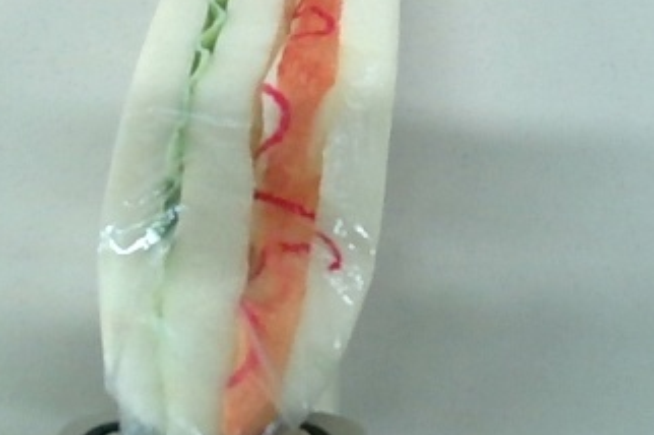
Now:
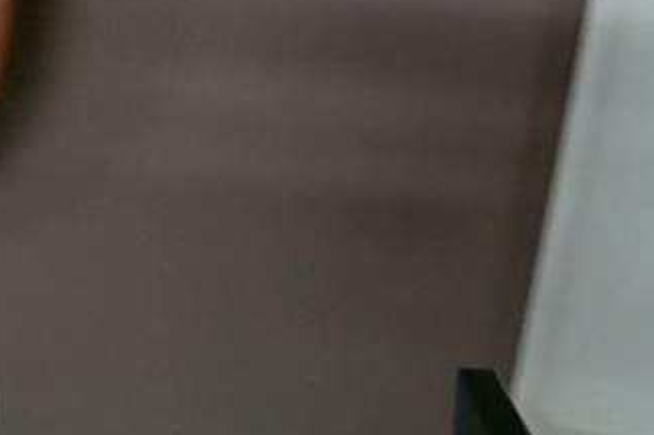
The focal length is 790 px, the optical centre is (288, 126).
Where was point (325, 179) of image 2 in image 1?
out of view
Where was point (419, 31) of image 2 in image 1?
out of view
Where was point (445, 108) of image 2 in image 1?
out of view
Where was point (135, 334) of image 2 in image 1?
out of view
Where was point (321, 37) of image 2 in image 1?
out of view
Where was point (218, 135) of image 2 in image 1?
out of view
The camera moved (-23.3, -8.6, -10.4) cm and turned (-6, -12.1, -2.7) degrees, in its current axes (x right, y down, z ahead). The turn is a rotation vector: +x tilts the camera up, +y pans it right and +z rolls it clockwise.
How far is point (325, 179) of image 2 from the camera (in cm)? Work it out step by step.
Match in image 1: out of view, so can't triangulate
Estimated depth ≈ 37.6 cm
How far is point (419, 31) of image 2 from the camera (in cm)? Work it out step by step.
Match in image 1: out of view, so can't triangulate
Estimated depth ≈ 34.8 cm
